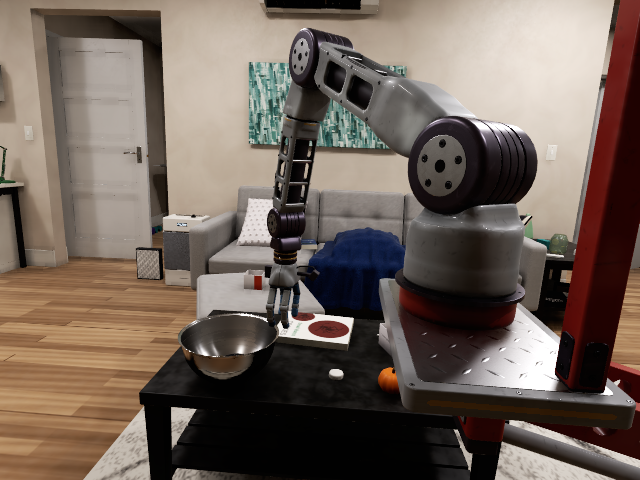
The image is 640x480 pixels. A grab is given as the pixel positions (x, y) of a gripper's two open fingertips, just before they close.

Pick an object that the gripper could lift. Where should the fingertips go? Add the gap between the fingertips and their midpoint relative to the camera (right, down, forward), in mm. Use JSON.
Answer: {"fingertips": [[325, 376], [347, 377]], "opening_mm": 59, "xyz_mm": [45, 374, 1061]}

